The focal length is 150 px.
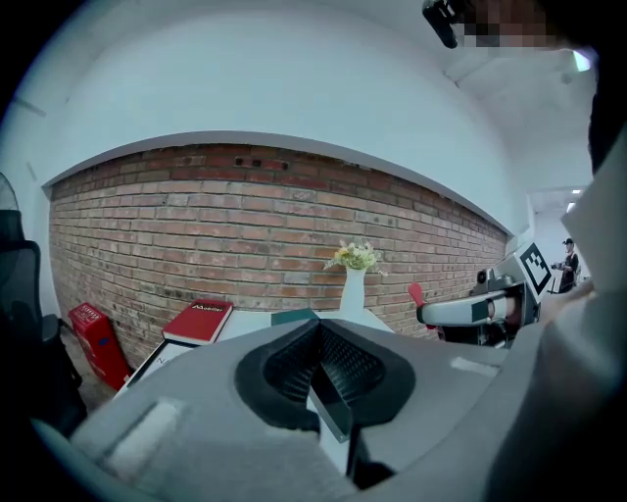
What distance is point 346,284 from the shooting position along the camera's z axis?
0.57 meters

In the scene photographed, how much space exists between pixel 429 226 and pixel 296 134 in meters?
0.87

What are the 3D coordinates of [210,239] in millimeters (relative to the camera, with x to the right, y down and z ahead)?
(-430, -37, 530)

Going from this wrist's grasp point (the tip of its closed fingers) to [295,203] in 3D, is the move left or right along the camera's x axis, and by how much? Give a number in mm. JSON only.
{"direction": "left", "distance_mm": 90}

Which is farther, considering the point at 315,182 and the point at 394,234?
the point at 394,234

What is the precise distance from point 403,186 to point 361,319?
0.70m

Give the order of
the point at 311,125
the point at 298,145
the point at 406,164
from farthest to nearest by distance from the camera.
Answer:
1. the point at 406,164
2. the point at 298,145
3. the point at 311,125

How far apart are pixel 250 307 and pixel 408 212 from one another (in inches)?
36.28

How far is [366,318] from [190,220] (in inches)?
34.55

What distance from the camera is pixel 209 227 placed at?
52.6 centimetres

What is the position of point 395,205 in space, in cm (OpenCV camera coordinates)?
(41.5, -22.5, 69.8)

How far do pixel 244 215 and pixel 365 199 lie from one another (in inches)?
21.38

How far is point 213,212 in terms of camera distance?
524 millimetres

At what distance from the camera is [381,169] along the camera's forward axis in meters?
0.59

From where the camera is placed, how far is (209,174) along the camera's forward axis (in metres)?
0.50

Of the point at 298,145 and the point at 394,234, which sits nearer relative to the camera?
the point at 298,145

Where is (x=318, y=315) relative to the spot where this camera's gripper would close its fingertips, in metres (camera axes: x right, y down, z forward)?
(0.008, 0.245, 0.519)

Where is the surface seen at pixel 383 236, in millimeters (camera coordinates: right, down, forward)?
(340, -59, 698)

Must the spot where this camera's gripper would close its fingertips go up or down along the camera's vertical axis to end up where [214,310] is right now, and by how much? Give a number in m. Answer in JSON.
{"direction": "down", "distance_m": 0.182}

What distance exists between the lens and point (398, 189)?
69.5cm

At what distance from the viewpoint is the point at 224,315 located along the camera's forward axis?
46.6 centimetres

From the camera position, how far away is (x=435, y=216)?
775 millimetres

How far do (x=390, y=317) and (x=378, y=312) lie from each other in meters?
0.10

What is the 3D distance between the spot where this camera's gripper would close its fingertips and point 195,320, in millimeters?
538

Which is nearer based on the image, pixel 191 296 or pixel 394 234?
pixel 191 296

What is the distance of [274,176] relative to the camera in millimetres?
564

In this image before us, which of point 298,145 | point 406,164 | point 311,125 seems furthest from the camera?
point 406,164
